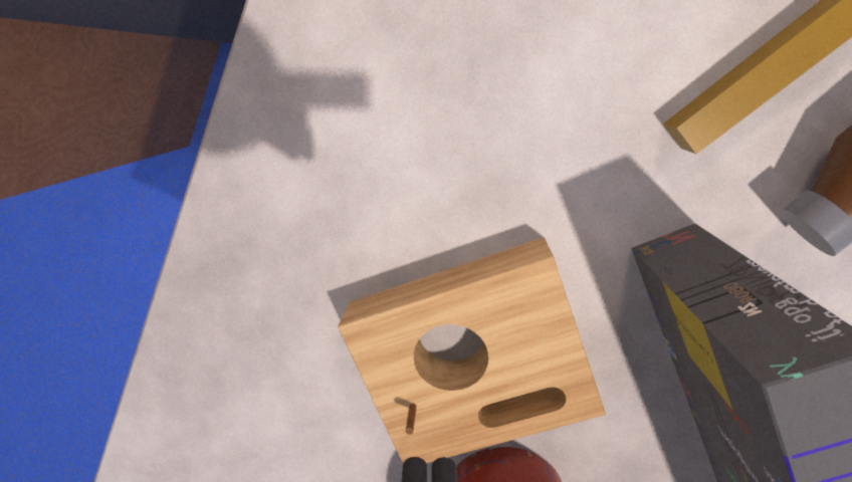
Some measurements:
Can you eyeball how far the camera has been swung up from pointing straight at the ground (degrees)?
Approx. 19 degrees.

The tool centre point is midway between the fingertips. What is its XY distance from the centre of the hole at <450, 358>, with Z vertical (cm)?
Approx. 5.7 centimetres.

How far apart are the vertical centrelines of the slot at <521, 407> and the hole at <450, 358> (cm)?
Approx. 4.8 centimetres.

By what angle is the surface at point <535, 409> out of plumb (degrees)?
Approx. 0 degrees.

